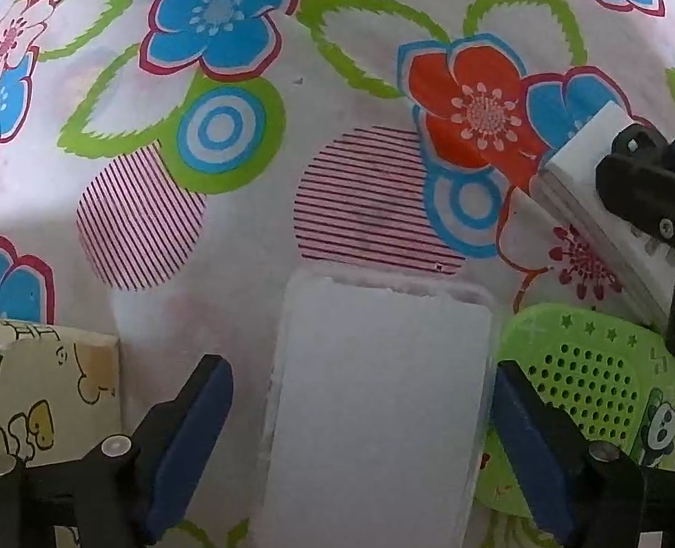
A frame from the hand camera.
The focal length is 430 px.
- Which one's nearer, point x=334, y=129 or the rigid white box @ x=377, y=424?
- The rigid white box @ x=377, y=424, it seems.
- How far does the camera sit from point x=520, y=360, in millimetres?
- About 121 millimetres from the camera.
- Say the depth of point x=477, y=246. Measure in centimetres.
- Roughly 13.5 centimetres.
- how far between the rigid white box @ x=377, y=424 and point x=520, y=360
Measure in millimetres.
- Roughly 53 millimetres.
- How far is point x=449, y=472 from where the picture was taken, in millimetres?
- It's 97 millimetres away.
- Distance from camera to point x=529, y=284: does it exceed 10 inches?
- No.
